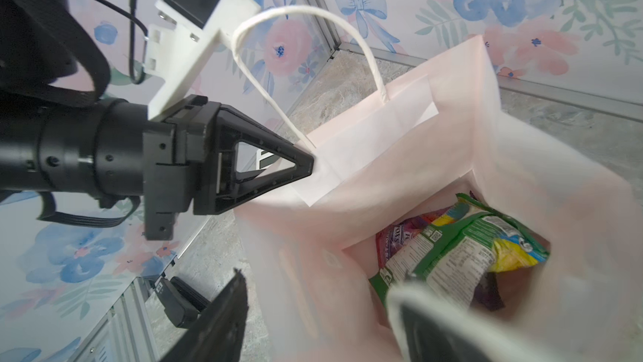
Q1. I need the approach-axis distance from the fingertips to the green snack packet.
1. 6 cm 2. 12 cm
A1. 2. 12 cm

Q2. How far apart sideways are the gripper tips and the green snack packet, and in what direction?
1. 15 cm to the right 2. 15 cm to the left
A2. 1. 15 cm to the right

